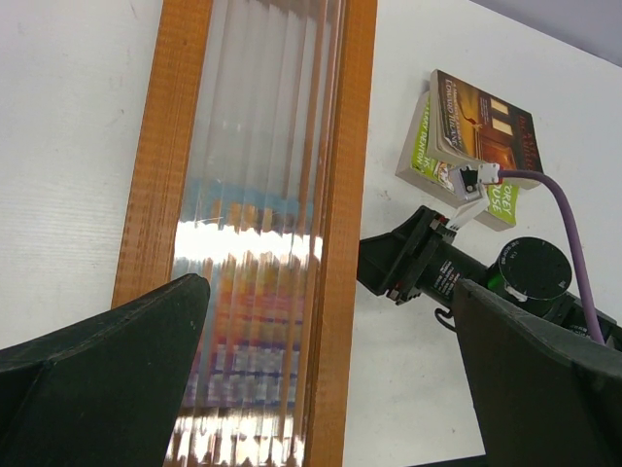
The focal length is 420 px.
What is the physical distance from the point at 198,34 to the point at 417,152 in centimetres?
41.3

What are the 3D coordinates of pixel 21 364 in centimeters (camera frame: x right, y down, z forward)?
(-4.9, 2.2, 7.4)

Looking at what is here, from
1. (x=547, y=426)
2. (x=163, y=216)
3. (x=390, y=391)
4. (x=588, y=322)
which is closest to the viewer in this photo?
(x=547, y=426)

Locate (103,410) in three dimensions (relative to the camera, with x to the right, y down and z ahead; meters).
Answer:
(-0.043, 0.037, 0.090)

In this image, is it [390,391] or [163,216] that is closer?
[163,216]

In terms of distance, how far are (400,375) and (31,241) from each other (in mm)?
437

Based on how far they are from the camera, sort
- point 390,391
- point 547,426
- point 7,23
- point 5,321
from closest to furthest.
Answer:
point 547,426, point 5,321, point 7,23, point 390,391

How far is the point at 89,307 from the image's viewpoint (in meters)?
0.425

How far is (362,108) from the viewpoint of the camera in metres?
0.219

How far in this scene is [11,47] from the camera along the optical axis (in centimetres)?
42.9

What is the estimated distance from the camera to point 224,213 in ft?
0.647

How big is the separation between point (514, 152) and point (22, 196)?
608 mm

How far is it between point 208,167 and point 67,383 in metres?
0.129

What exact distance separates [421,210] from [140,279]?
0.291 metres

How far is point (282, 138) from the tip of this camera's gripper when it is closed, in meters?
0.094

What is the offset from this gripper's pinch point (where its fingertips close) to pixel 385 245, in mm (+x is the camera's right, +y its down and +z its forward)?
(70, -6, 275)

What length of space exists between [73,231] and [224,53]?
0.308 m

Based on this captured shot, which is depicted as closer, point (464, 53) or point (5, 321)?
point (5, 321)

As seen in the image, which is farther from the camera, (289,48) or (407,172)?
(407,172)

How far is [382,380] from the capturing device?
527mm

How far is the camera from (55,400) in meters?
0.076

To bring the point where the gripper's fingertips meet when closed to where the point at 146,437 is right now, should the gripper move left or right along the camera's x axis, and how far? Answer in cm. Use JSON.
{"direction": "left", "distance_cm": 4.8}

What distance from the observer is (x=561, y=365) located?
0.236ft

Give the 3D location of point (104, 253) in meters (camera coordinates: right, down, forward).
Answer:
(-0.205, 0.020, 0.435)

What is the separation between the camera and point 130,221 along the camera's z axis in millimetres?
174

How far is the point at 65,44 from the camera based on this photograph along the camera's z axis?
1.466 ft

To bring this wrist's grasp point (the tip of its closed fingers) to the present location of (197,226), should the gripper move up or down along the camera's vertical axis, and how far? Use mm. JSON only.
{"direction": "up", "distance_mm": 22}
